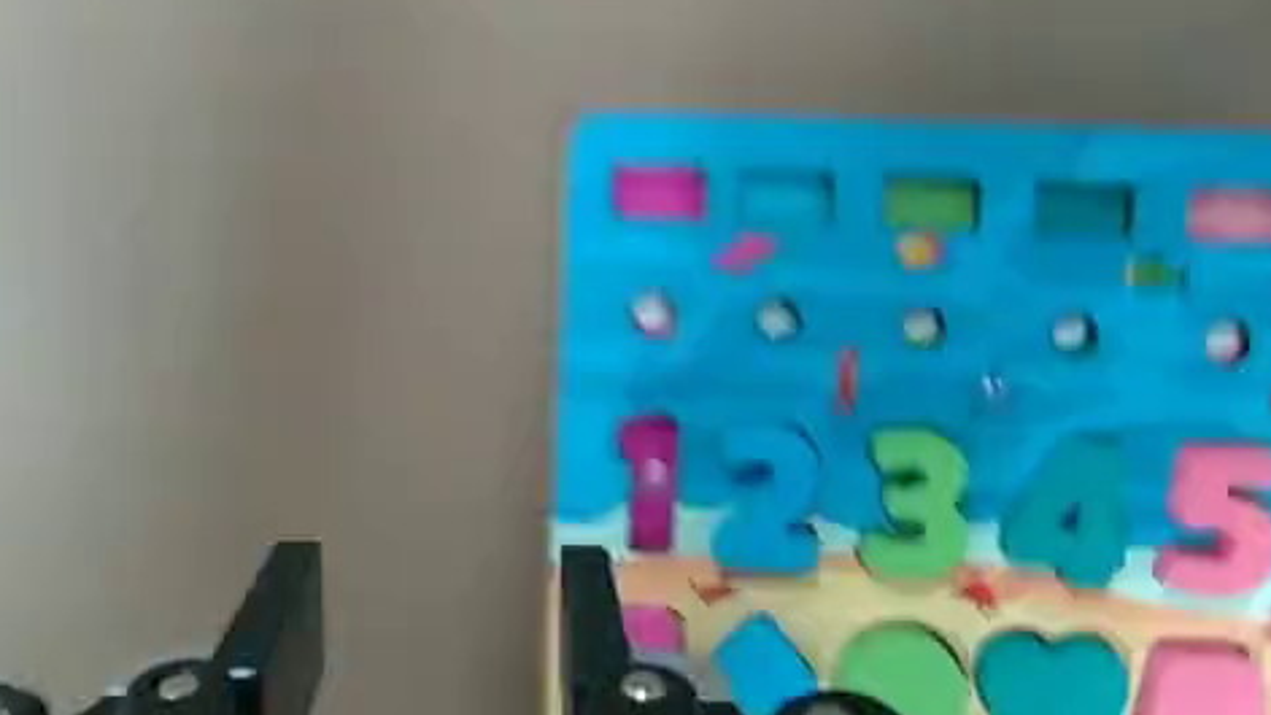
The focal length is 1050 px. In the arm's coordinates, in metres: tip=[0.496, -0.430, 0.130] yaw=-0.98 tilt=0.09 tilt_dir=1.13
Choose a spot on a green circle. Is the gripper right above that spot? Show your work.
Green circle: pixel (905, 681)
Going straight down, the gripper lands at: (500, 417)
Offset right in the picture ≈ 0.109 m
Offset up in the picture ≈ -0.069 m
Picture right, in the arm's axes = (cos(yaw), sin(yaw)) = (cos(-0.98), sin(-0.98)) = (0.557, -0.830)
Picture up, in the arm's axes = (-sin(yaw), cos(yaw)) = (0.830, 0.557)
Move = offset right × picture right + offset up × picture up = 0.109 × (0.557, -0.830) + (-0.069) × (0.830, 0.557) = (0.003, -0.129) m
Goal = tip + move = (0.496, -0.430) + (0.003, -0.129) = (0.499, -0.559) m
Length of the move = √(0.003² + (-0.129)²) = 0.129 m
Lined up (within 0.02 m)? 0.129 ≥ 0.02, so no
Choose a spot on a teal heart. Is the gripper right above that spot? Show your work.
Teal heart: pixel (1053, 697)
Going straight down, the gripper lands at: (500, 417)
Offset right in the picture ≈ 0.148 m
Offset up in the picture ≈ -0.072 m
Picture right, in the arm's axes = (cos(yaw), sin(yaw)) = (cos(-0.98), sin(-0.98)) = (0.557, -0.830)
Picture up, in the arm's axes = (-sin(yaw), cos(yaw)) = (0.830, 0.557)
Move = offset right × picture right + offset up × picture up = 0.148 × (0.557, -0.830) + (-0.072) × (0.830, 0.557) = (0.023, -0.163) m
Goal = tip + move = (0.496, -0.430) + (0.023, -0.163) = (0.519, -0.593) m
Length of the move = √(0.023² + (-0.163)²) = 0.165 m
Lined up (within 0.02 m)? 0.165 ≥ 0.02, so no
